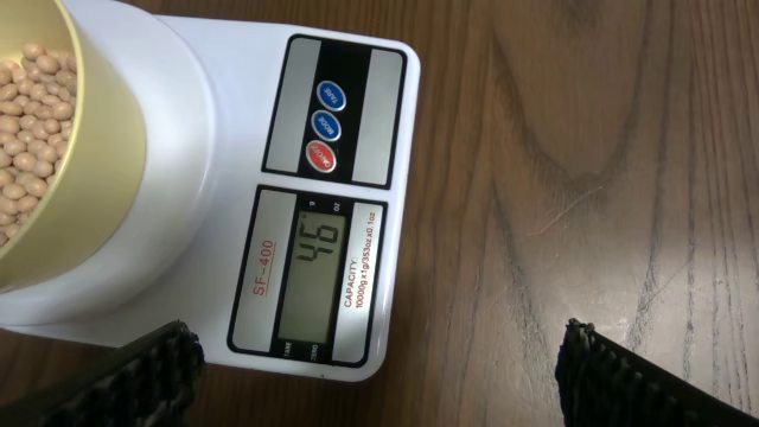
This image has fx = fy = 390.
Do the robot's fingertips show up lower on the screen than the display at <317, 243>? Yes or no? yes
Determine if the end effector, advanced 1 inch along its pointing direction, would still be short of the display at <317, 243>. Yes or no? yes
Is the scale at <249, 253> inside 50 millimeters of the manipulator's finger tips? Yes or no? no
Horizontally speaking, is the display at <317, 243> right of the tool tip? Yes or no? no
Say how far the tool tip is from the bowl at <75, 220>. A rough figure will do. 10 centimeters
